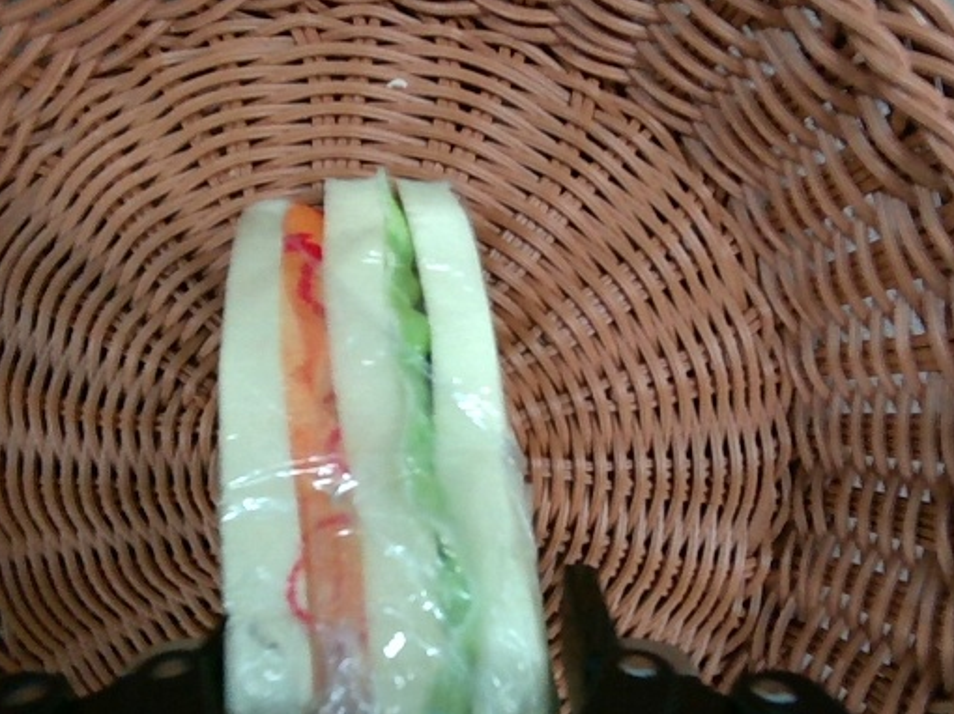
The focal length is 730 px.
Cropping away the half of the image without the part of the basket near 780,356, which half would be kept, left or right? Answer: Right
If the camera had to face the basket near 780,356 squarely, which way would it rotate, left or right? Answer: Right
